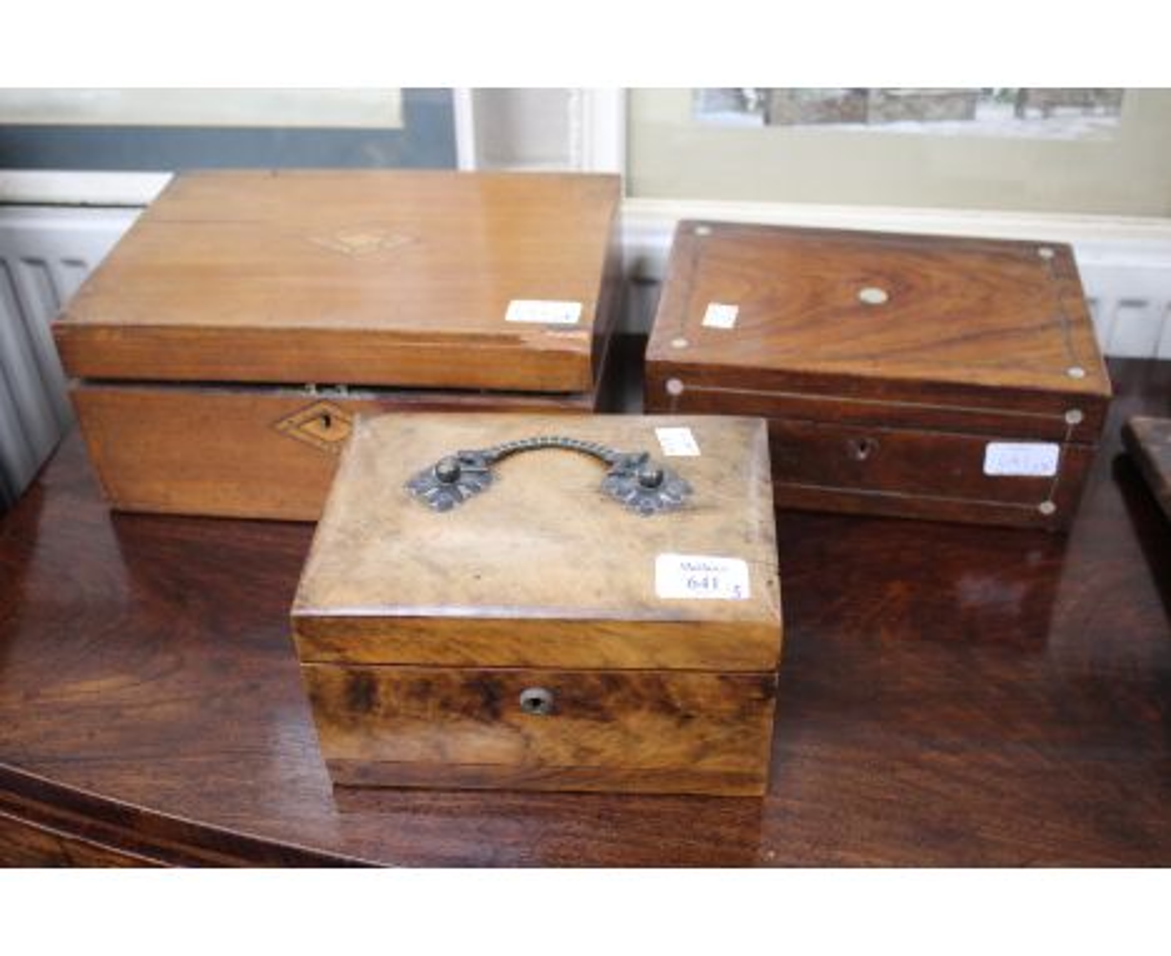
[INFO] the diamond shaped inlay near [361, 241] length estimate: 0.06 metres
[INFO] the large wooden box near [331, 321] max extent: 0.33 metres
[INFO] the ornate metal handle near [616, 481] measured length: 0.14 metres
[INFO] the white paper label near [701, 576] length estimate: 0.04 metres
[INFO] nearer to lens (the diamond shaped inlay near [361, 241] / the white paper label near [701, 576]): the white paper label
